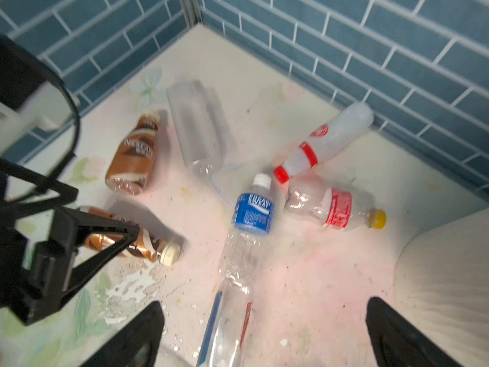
If the wrist rolled 180 degrees so the camera is upside down, would the white cap at x=170, y=253 show up to the right or left of the red cap at x=281, y=173? Answer in JSON.
Answer: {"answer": "right"}
Reading this image like a line of Arabic text, which would you reach first, the yellow cap at x=376, y=214 or the white cap at x=170, y=253? Answer in JSON.
Answer: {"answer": "the yellow cap"}
If the photo were rotated 180 degrees, which side of the yellow cap at x=376, y=214 would the red cap at x=281, y=173 be on, left or right? Answer in JSON.
Answer: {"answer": "right"}
Suppose the image is a map with north at the top. Is the white cap at x=170, y=253 north of the red cap at x=281, y=173? Answer in JSON.
Answer: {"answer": "no"}
